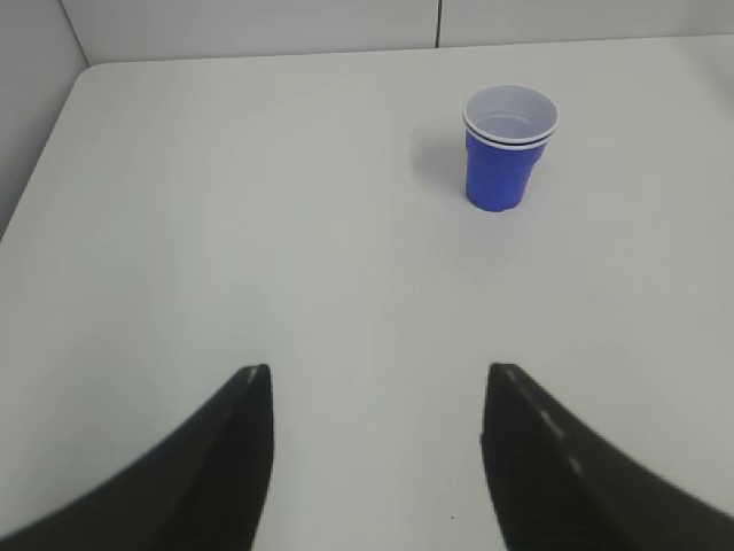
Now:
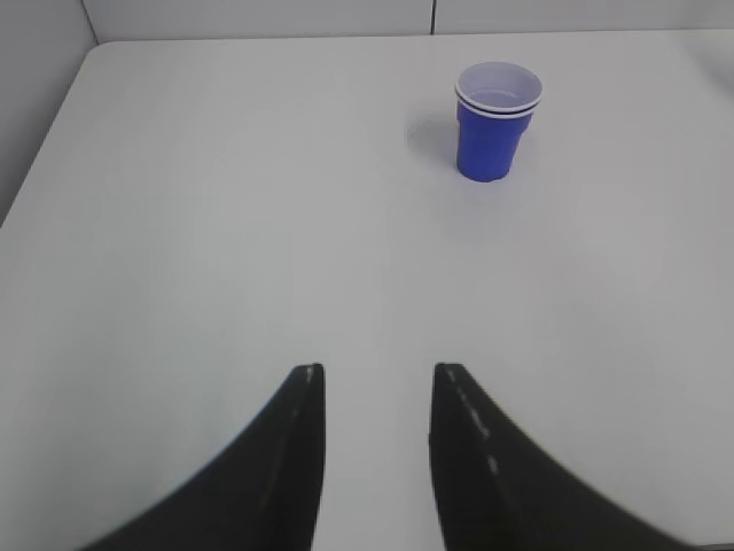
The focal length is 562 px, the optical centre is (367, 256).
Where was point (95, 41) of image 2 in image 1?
[86, 64]
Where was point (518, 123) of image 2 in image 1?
[531, 153]
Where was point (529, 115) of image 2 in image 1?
[542, 145]
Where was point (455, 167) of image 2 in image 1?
[465, 195]
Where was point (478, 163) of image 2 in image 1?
[489, 193]
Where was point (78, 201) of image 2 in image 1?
[68, 240]
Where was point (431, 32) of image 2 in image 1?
[437, 45]
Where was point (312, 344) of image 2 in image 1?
[315, 400]
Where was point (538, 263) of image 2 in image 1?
[555, 303]
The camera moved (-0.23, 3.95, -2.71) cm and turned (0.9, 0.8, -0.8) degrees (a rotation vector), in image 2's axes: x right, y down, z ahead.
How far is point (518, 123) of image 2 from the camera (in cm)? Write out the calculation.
In image 1: (531, 153)
Lens distortion: small
With the camera's turn undone = (531, 153) rotated by (-0.9, -0.8, 0.8) degrees = (523, 165)
Parallax in y = 165 - 123 = 42 px
Pixels from centre = 165 - 256 = -91 px
Depth = (focal length * move down - pixels from centre * move ahead) / parallax = (562 * 3.95 - (-91) * (-2.71)) / 42 = (2219.9 - 246.61) / 42 = 1973.29 / 42 = 47.0 cm
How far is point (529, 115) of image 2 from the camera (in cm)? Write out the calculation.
In image 1: (542, 145)
Lens distortion: small
With the camera's turn undone = (542, 145) rotated by (-0.9, -0.8, 0.8) degrees = (534, 157)
Parallax in y = 157 - 115 = 42 px
Pixels from centre = 157 - 256 = -99 px
Depth = (focal length * move down - pixels from centre * move ahead) / parallax = (562 * 3.95 - (-99) * (-2.71)) / 42 = (2219.9 - 268.29) / 42 = 1951.61 / 42 = 46.5 cm
